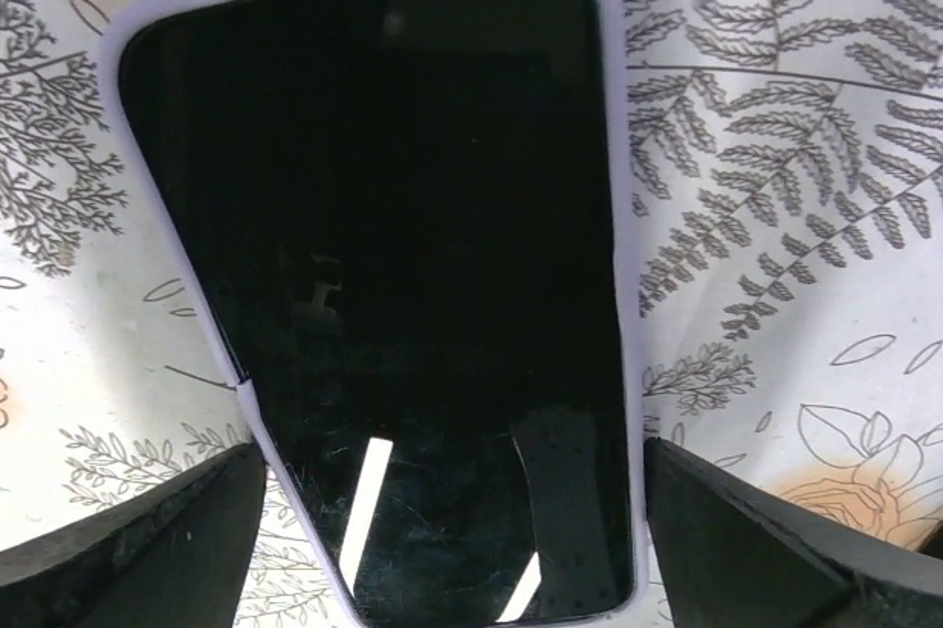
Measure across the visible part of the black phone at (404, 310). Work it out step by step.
Physical span ≈ 7.4 cm
Edges: (219, 328), (617, 291)
Apparent span = √((617 − 219)² + (328 − 291)²) = 400 px
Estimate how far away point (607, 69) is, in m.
0.099
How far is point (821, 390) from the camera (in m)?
0.141
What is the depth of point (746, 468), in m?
0.154
